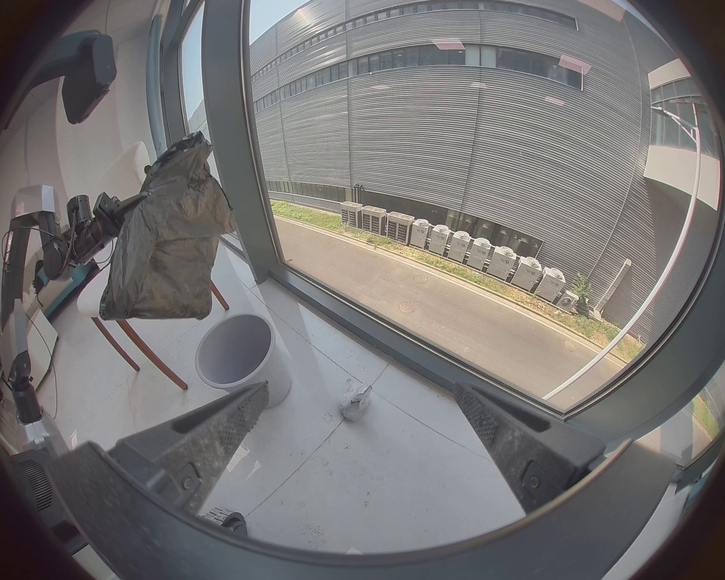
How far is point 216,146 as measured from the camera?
1.777 feet

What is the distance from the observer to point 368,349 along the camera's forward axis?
704mm

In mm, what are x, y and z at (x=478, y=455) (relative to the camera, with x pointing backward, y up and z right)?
(-404, -469, 336)

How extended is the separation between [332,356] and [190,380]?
0.575 metres

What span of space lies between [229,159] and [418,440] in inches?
46.66

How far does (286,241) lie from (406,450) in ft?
3.241

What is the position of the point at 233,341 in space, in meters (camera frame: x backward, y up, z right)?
(-0.506, -0.150, -0.372)

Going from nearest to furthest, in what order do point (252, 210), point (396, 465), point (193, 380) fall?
point (396, 465)
point (193, 380)
point (252, 210)

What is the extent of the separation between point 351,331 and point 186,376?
693mm

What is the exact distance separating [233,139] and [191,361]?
36.06 inches

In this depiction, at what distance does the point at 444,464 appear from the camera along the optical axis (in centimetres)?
40.2

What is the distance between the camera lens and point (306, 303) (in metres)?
0.885

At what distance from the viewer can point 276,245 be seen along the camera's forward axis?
97.6 cm

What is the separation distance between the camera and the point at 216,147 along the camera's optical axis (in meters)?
0.543

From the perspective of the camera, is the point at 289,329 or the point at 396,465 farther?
the point at 289,329

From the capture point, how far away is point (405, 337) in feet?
2.234

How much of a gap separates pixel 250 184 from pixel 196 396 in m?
0.874

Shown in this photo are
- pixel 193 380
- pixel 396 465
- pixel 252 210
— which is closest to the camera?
pixel 396 465

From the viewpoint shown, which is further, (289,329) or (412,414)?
(289,329)

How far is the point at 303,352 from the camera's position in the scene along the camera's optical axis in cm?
69.3

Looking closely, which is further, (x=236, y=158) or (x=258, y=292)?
(x=258, y=292)

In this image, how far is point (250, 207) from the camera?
78.0 centimetres

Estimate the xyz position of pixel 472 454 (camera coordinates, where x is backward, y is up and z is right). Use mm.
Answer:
(-410, -463, 317)
